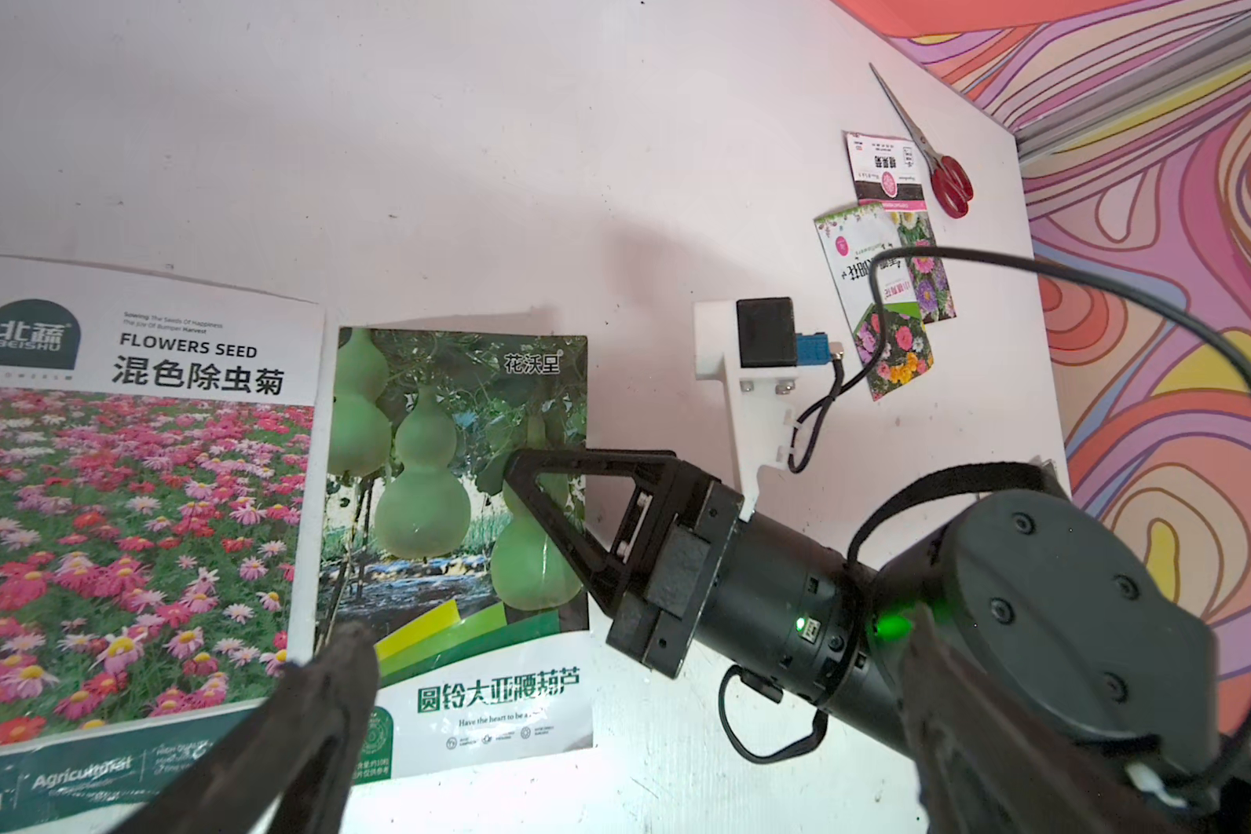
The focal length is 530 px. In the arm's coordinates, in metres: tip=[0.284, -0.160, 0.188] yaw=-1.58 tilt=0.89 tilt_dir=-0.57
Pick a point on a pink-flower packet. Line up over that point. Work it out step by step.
Pink-flower packet: at (93, 528)
Spot straight below the gripper: (419, 566)
Error right in the picture ≈ -0.109 m
Error up in the picture ≈ 0.017 m
Picture right, in the arm's axes = (cos(yaw), sin(yaw)) = (cos(-1.58), sin(-1.58)) = (-0.009, -1.000)
Picture up, in the arm's axes = (-sin(yaw), cos(yaw)) = (1.000, -0.009)
Move = error right × picture right + error up × picture up = -0.109 × (-0.009, -1.000) + 0.017 × (1.000, -0.009) = (0.018, 0.109) m
Goal = tip + move = (0.284, -0.160) + (0.018, 0.109) = (0.302, -0.051) m
Distance to move = √(0.018² + 0.109²) = 0.110 m
Lined up already (within 0.02 m)? 0.110 ≥ 0.02, so no
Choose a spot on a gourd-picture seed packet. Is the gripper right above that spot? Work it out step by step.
Gourd-picture seed packet: at (444, 513)
Spot straight below the gripper: (419, 566)
Error right in the picture ≈ 0.009 m
Error up in the picture ≈ 0.020 m
Picture right, in the arm's axes = (cos(yaw), sin(yaw)) = (cos(-1.58), sin(-1.58)) = (-0.009, -1.000)
Picture up, in the arm's axes = (-sin(yaw), cos(yaw)) = (1.000, -0.009)
Move = error right × picture right + error up × picture up = 0.009 × (-0.009, -1.000) + 0.020 × (1.000, -0.009) = (0.020, -0.009) m
Goal = tip + move = (0.284, -0.160) + (0.020, -0.009) = (0.304, -0.169) m
Distance to move = √(0.020² + (-0.009)²) = 0.022 m
Lined up (within 0.02 m)? 0.022 ≥ 0.02, so no
